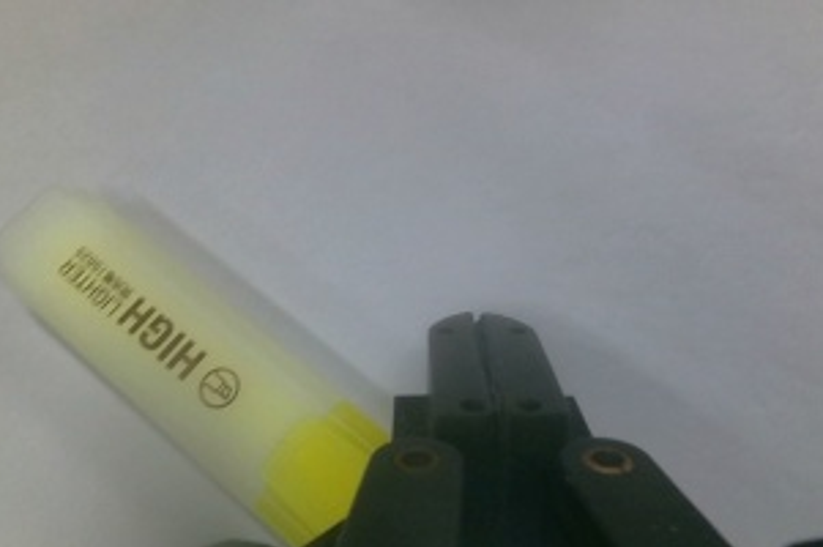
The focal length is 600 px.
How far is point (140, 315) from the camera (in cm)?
11.9
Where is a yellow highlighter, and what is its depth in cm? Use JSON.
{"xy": [247, 406], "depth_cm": 10.9}
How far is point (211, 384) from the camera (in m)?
0.112
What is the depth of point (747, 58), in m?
0.136
